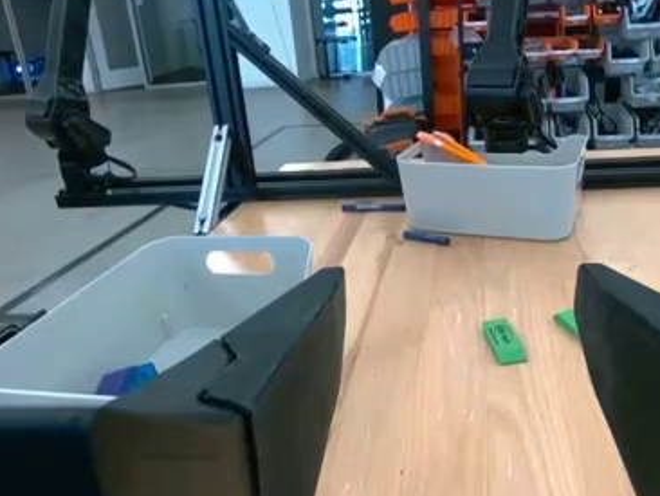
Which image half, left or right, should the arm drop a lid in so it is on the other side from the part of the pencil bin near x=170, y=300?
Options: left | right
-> right
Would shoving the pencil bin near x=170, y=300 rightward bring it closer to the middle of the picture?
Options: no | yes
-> yes
